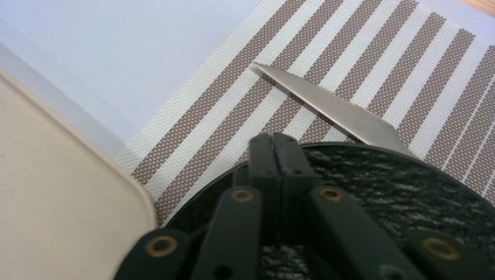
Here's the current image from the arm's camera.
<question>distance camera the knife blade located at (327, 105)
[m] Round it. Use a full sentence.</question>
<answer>The camera is separated from the knife blade located at (327, 105) by 0.16 m.</answer>
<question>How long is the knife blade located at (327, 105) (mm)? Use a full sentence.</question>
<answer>The estimate for the length of the knife blade located at (327, 105) is 117 mm.</answer>
